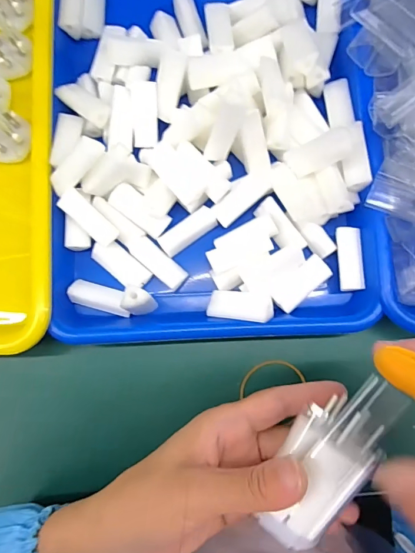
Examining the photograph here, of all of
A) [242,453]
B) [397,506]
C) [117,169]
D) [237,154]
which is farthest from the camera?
[237,154]

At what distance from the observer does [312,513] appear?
189 millimetres

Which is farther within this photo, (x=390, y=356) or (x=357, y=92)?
(x=357, y=92)

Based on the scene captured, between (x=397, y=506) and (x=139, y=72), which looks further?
(x=139, y=72)

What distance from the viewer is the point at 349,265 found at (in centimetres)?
29.2

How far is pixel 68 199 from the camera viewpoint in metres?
0.291

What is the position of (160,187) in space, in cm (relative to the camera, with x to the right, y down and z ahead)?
(-3.4, -6.4, 29.4)

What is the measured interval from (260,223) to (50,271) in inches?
6.03

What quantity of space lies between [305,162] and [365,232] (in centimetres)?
6.7

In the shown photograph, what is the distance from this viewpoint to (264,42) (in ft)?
1.025

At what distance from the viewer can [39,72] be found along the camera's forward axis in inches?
12.09

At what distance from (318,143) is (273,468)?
20.8 centimetres

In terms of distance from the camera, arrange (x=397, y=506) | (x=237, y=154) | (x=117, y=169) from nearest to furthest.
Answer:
(x=397, y=506) → (x=117, y=169) → (x=237, y=154)

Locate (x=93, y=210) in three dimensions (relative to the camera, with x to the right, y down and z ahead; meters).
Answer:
(-0.084, -0.048, 0.300)

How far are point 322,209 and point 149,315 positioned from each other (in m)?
0.148

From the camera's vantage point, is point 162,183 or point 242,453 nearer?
point 242,453

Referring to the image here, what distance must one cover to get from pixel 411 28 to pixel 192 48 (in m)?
0.155

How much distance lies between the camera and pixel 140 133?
12.17 inches

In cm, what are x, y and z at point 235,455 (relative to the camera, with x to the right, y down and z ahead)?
(1.6, 10.0, 22.1)

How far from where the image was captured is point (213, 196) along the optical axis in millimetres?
298

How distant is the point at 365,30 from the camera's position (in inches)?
11.54

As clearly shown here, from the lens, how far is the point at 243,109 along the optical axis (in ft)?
0.873

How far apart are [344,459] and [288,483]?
32 mm
